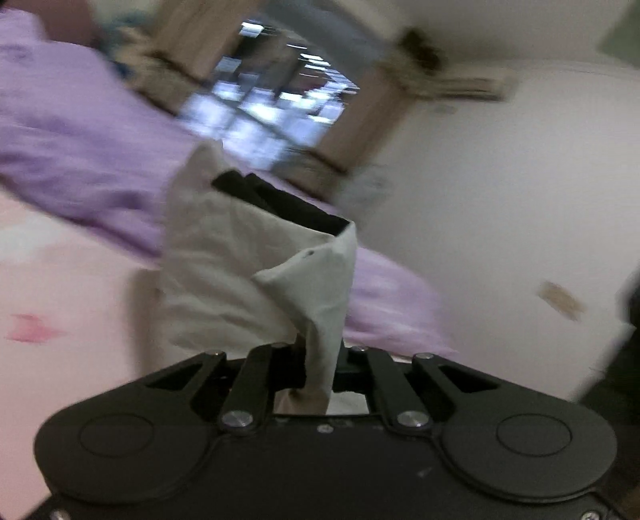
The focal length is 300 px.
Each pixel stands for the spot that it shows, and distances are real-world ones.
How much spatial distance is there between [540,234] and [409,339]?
3.742 feet

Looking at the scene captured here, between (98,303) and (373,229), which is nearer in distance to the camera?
(98,303)

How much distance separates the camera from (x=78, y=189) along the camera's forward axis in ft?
1.096

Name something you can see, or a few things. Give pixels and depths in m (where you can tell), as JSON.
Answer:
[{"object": "white wall", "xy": [499, 180], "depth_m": 1.563}, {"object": "jacket", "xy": [320, 312]}]

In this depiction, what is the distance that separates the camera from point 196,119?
9.787 ft

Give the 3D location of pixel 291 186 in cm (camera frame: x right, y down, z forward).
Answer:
(-27.8, -58.3, 242.9)

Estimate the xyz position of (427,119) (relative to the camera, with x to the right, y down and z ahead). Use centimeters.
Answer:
(91.1, -121.0, 230.4)

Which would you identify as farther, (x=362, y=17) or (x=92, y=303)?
(x=362, y=17)

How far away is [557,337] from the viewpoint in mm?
1000

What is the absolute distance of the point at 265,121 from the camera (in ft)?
10.507

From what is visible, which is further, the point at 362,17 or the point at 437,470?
the point at 362,17

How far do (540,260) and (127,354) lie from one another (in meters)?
1.624

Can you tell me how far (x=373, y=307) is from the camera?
731 mm

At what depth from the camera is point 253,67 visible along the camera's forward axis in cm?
248.6

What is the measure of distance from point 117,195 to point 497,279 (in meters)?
1.617

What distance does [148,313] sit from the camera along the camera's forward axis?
0.308 m

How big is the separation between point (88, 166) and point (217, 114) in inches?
123.96

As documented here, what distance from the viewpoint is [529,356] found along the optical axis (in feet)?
3.545
